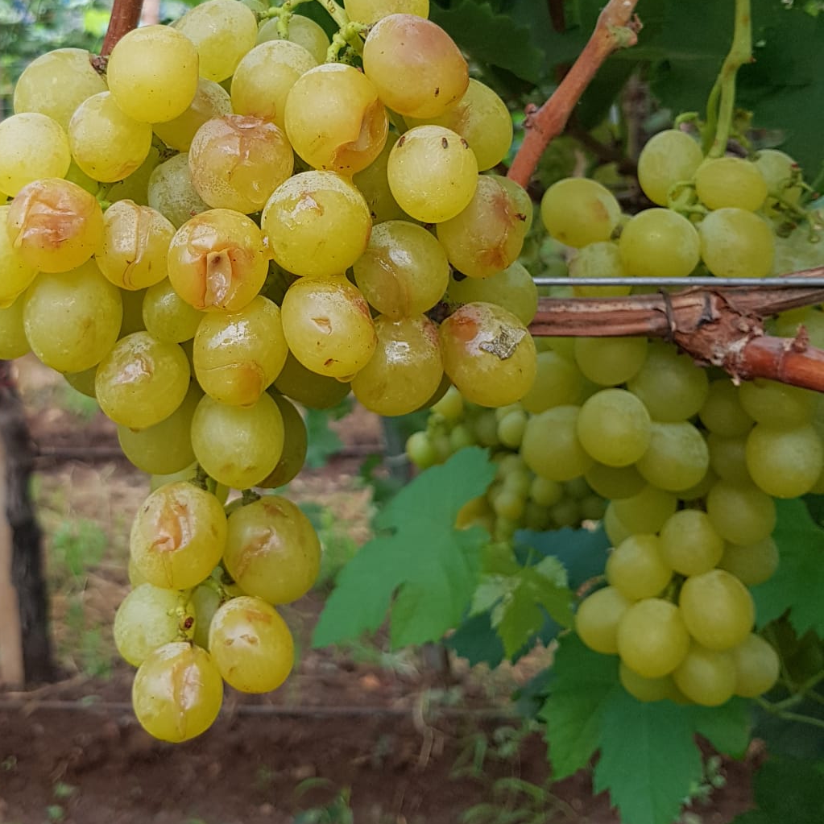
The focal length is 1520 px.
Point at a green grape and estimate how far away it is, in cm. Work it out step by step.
Pixel: (336, 118)
Endpoints: (312, 67), (359, 171)
Span in the image = sqrt((359 - 312)**2 + (171 - 67)**2) = 114 px
Real span ~ 2.4 cm
Depth = focal length * real span / span in the image = 1520 * 2.4 / 114 = 32.0 cm
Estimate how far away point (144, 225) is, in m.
0.337
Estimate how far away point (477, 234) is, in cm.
34.2
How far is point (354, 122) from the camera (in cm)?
32.5
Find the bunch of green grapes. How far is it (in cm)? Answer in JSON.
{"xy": [237, 279], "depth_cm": 32.5}
